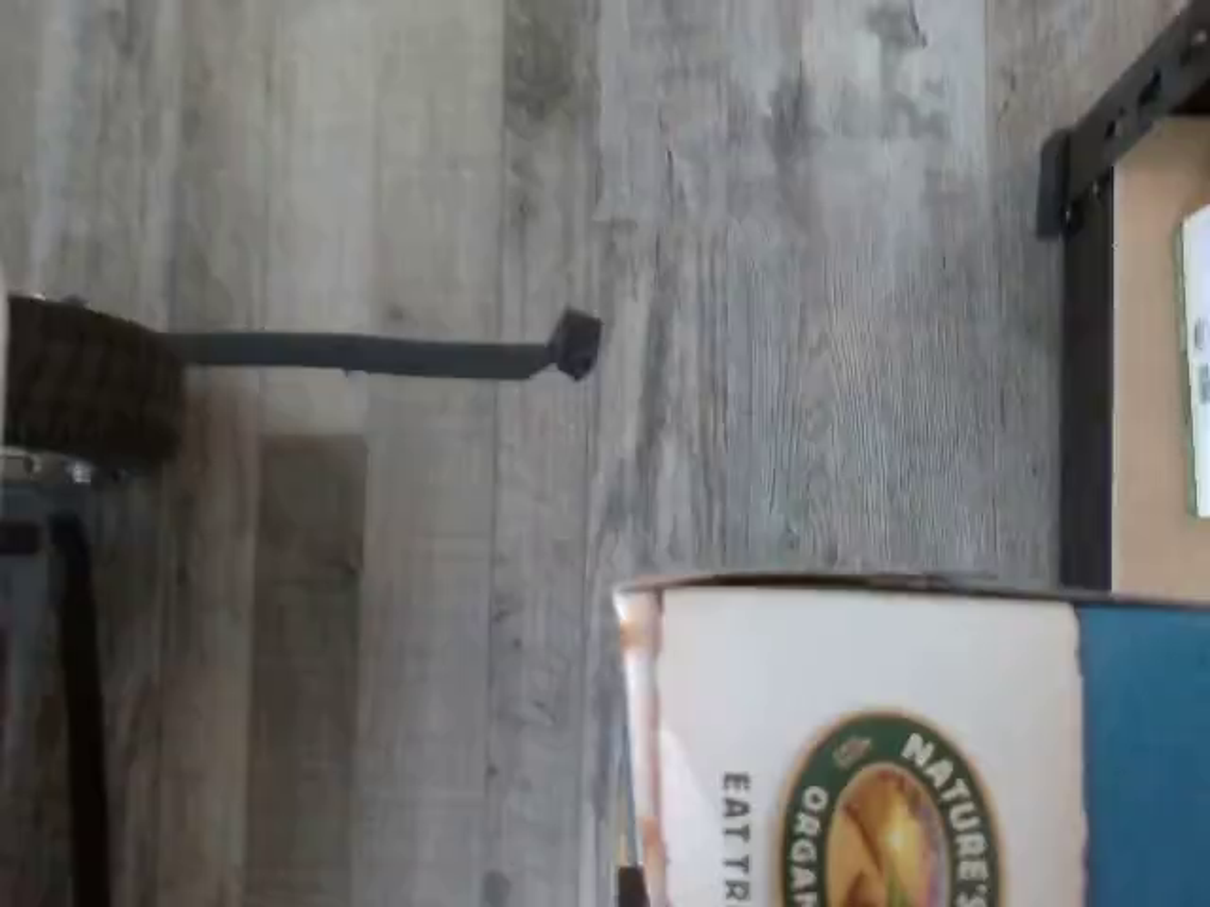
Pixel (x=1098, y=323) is 0.057 metres above the floor.
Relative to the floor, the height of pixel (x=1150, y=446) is 0.077 metres.
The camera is 0.569 metres above the floor.
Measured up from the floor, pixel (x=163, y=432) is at 0.080 metres.
